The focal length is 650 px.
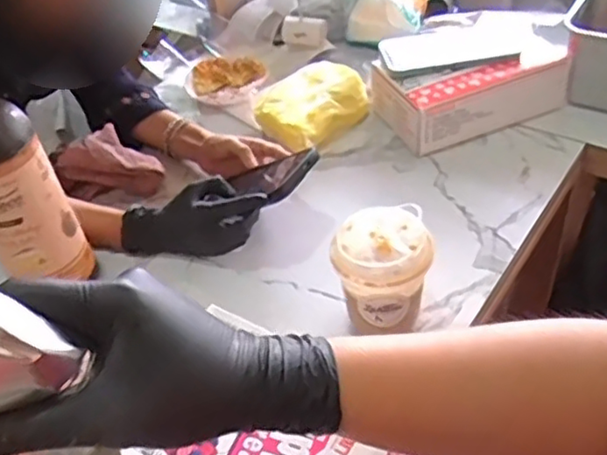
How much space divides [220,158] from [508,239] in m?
0.335

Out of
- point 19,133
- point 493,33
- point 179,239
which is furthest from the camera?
point 493,33

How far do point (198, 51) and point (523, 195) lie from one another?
1.870ft

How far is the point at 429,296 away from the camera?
0.638 m

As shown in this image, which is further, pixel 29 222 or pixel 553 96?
pixel 553 96

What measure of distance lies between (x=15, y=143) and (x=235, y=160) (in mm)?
249

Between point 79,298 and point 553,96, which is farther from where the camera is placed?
point 553,96

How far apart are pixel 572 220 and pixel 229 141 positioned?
49.7 centimetres

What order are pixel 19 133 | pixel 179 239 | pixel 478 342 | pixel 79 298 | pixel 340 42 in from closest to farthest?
1. pixel 79 298
2. pixel 478 342
3. pixel 19 133
4. pixel 179 239
5. pixel 340 42

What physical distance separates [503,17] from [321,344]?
0.720 metres

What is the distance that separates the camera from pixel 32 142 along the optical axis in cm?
57.0

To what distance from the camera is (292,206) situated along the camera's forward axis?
29.76 inches

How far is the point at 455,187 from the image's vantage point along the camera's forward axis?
2.425 feet

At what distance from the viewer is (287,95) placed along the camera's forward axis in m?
0.838

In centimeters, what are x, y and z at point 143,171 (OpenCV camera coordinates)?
(-19.0, -6.7, 77.4)

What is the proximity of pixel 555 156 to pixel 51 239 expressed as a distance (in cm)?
56.2

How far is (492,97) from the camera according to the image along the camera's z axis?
30.45 inches

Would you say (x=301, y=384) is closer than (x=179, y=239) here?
Yes

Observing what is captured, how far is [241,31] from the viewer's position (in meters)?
0.996

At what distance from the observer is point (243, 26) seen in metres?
0.994

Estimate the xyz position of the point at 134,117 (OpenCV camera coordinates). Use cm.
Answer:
(-21.8, -14.2, 84.2)

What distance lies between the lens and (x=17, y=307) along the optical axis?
9.81 inches

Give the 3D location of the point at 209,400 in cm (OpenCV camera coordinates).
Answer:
(-4.0, 7.4, 27.6)
